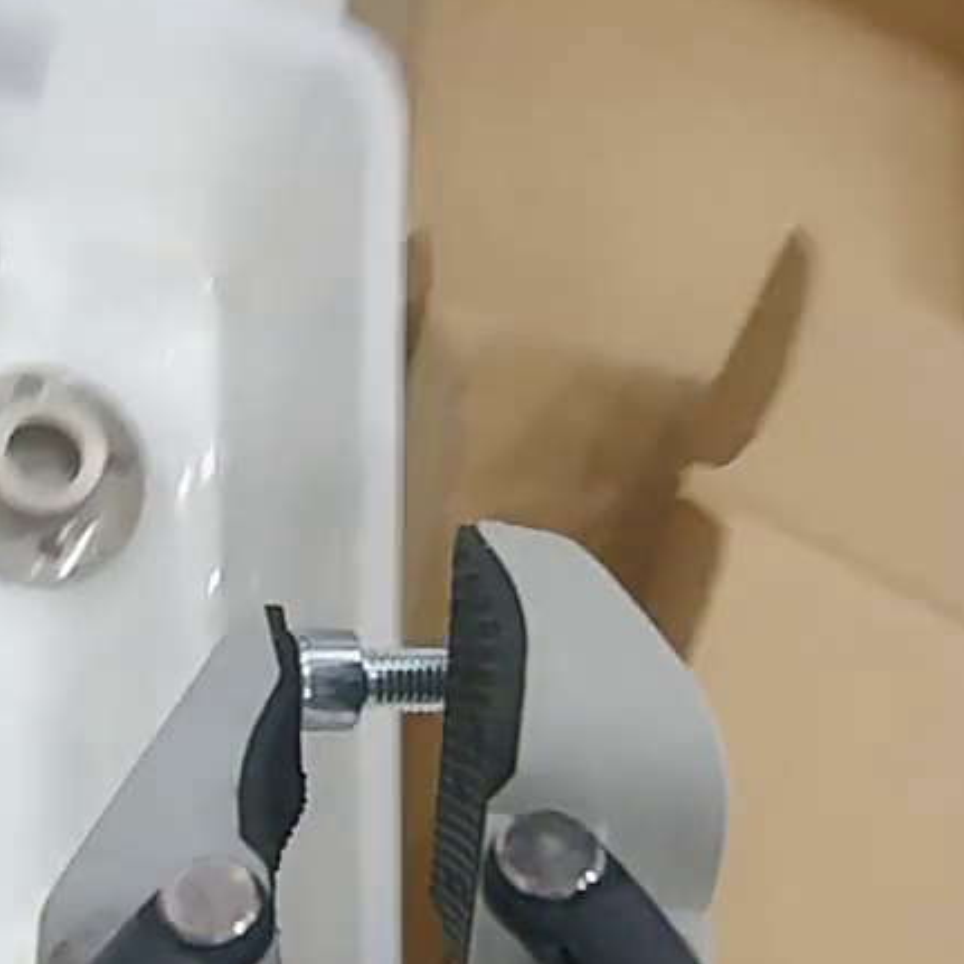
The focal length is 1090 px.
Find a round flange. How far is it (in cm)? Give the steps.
Location: (30, 477)
Endpoints: (7, 577), (60, 367)
Apparent span = sqrt((60 - 7)^2 + (577 - 367)^2) = 217 px
Actual span ≈ 5.6 cm
Distance from the camera = focal length * actual span / apparent span = 1090 * 5.6 / 217 = 28.1 cm
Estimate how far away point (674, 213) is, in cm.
38.7
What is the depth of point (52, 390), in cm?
28.1
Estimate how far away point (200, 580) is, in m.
0.299
